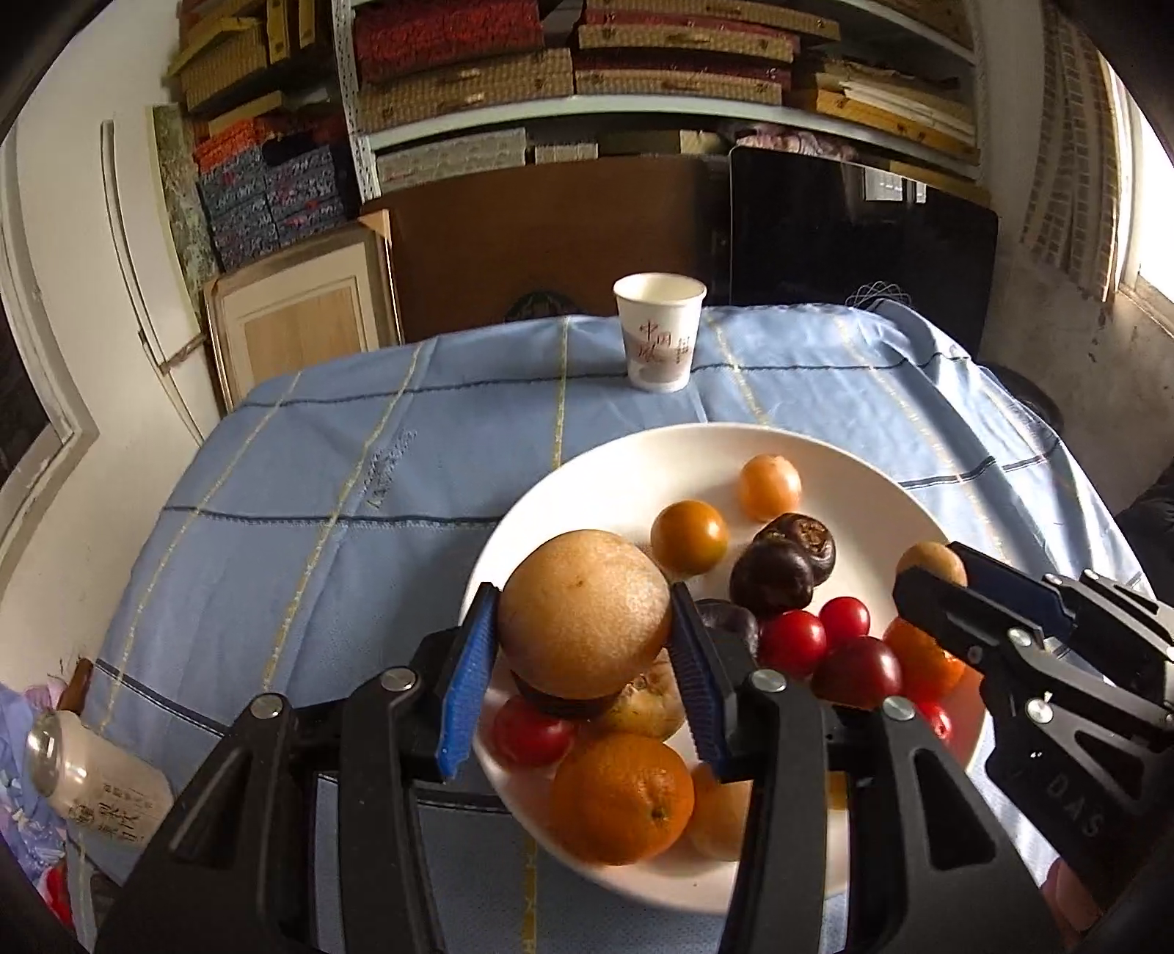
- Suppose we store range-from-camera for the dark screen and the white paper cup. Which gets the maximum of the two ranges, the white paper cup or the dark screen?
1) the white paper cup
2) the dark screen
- 2
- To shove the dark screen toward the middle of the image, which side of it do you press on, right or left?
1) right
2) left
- 1
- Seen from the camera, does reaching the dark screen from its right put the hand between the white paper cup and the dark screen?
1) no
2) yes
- 1
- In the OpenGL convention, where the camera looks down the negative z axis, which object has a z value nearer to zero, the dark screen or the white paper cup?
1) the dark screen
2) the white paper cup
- 2
